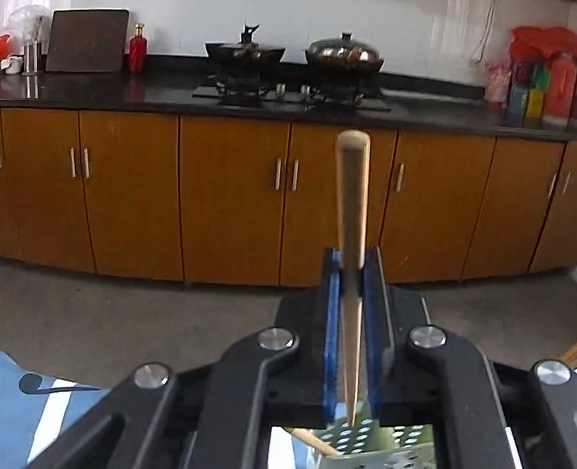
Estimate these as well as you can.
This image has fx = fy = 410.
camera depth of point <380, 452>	0.26 m
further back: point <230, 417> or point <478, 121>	Point <478, 121>
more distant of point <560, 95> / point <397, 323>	Point <560, 95>
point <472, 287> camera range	1.74 m
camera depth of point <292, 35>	1.67 m
